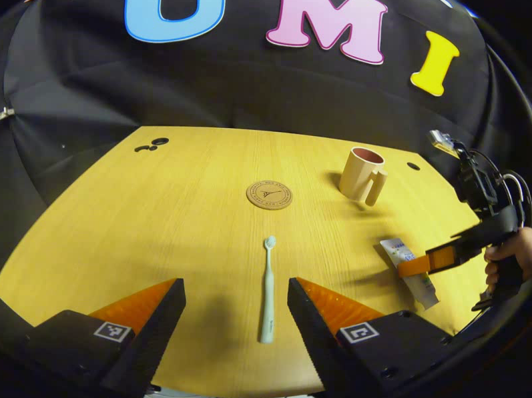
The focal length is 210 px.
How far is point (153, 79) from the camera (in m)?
0.538
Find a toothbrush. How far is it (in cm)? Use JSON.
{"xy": [268, 290], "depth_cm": 23.4}
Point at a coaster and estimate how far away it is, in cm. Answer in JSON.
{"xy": [269, 195], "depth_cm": 40.5}
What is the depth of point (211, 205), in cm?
37.4
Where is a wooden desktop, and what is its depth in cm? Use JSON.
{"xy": [131, 223], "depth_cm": 32.1}
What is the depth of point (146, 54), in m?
0.466
